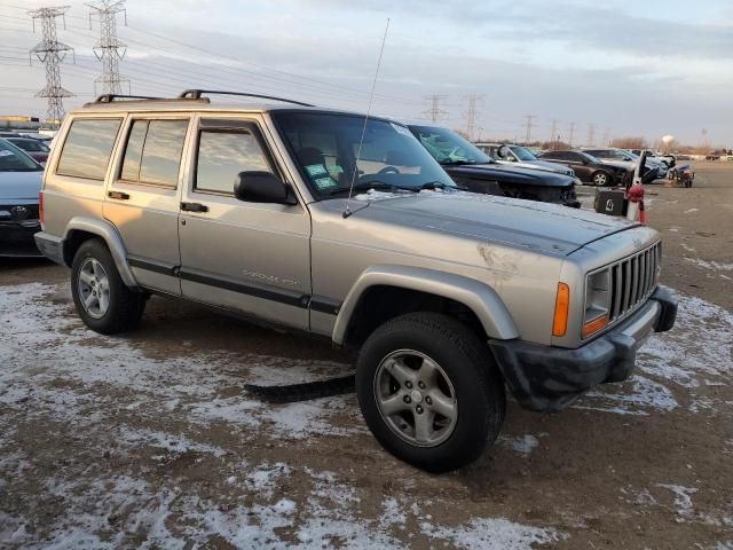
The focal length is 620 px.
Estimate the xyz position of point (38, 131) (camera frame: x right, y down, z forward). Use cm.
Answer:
(-2508, -1099, 4750)

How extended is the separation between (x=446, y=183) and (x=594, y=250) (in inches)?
64.8

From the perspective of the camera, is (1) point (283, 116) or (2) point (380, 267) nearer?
(2) point (380, 267)

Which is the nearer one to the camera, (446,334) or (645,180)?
(446,334)

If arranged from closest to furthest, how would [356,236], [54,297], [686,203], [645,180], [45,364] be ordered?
[356,236] < [45,364] < [54,297] < [686,203] < [645,180]

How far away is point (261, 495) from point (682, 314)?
494 centimetres

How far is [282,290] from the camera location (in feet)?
12.5

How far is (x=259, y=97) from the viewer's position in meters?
4.61

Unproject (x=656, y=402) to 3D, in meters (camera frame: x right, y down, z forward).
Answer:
(1.96, 0.86, 4.19)

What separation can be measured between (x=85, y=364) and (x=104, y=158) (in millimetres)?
1656

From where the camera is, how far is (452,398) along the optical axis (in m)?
3.07

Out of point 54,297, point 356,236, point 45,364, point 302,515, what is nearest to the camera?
point 302,515

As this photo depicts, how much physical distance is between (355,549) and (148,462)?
4.21 feet

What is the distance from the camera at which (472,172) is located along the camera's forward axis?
893 cm

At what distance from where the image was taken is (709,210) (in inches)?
666

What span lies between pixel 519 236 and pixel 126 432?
2.46 metres

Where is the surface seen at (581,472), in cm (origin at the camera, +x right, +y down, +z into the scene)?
(115, 105, 331)

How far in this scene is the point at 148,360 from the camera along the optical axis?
4.71m

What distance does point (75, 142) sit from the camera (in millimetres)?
5348

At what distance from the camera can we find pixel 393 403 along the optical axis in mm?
3289

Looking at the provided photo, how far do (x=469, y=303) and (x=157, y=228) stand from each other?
101 inches

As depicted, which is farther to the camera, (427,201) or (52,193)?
(52,193)

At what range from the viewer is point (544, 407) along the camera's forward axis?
114 inches
